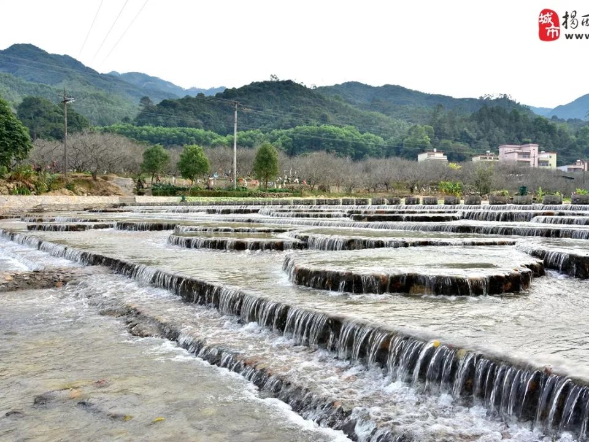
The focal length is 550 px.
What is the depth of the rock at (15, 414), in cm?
482.0
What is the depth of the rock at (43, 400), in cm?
516.4
